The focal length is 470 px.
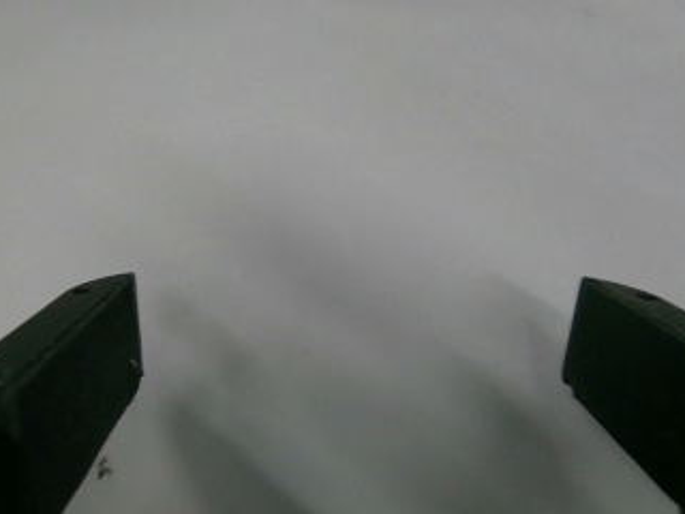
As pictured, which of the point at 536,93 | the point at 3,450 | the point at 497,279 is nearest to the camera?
the point at 3,450

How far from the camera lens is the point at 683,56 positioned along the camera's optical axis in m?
0.180

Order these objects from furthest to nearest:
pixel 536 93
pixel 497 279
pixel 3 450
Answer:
1. pixel 536 93
2. pixel 497 279
3. pixel 3 450

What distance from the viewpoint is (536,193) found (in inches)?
6.10

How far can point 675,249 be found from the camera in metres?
0.142

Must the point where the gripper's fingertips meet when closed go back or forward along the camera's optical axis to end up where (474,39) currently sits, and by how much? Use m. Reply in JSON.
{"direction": "forward", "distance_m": 0.073}

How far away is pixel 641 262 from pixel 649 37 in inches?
3.89

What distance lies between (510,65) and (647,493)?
0.474 feet

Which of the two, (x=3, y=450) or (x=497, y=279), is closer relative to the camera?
(x=3, y=450)

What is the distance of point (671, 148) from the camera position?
0.523 feet

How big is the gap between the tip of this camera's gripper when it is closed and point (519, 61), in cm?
12.6

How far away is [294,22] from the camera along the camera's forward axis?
0.185m

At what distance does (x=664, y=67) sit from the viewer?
0.581 ft

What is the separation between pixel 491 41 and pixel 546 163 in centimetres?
6.0

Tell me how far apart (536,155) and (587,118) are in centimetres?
2.2

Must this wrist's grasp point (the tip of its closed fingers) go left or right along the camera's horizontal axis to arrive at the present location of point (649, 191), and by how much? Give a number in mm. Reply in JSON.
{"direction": "right", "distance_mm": 95}

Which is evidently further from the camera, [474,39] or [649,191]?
[474,39]

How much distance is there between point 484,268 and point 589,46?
10.4 centimetres

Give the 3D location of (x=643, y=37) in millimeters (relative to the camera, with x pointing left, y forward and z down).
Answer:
(-113, 184, -83)

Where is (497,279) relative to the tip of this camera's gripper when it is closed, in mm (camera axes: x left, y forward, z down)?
(-46, 28, 0)

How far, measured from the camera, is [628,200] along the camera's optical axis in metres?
0.149

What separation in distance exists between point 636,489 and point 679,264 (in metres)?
0.064

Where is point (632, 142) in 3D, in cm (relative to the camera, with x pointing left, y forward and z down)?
(-9.5, 16.0, -3.8)

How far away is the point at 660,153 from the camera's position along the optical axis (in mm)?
159

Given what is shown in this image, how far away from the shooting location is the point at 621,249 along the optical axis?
14.3cm

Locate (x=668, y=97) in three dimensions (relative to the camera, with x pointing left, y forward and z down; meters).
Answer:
(-0.113, 0.170, -0.056)
